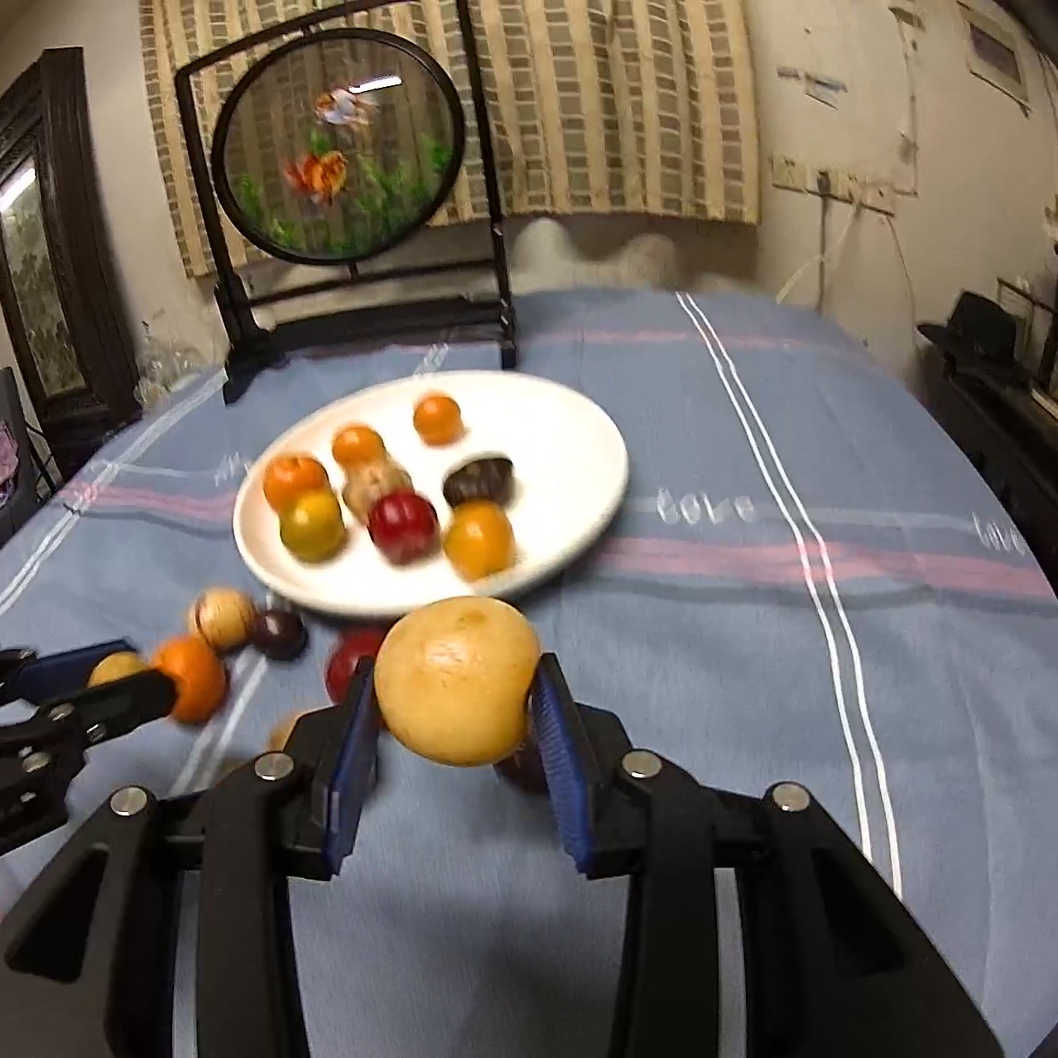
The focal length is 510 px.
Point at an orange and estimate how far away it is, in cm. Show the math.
Location: (290, 476)
Opposite edges: (263, 491), (320, 463)
Size in pixels = √((320 − 263)² + (491 − 463)²) = 64 px
Actual size ≈ 4.3 cm
Distance from the camera = focal length × actual size ÷ size in pixels = 510 × 4.3 ÷ 64 = 34.3 cm
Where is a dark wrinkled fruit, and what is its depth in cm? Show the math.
Location: (483, 480)
Opposite edges: (443, 482), (513, 480)
Size in pixels = √((513 − 443)² + (482 − 480)²) = 70 px
Actual size ≈ 4.2 cm
Distance from the camera = focal length × actual size ÷ size in pixels = 510 × 4.2 ÷ 70 = 30.6 cm
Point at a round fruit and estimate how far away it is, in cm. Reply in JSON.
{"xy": [455, 666], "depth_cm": 9.9}
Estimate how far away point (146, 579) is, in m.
0.32
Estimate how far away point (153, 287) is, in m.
1.27
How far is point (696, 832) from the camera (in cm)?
5.8
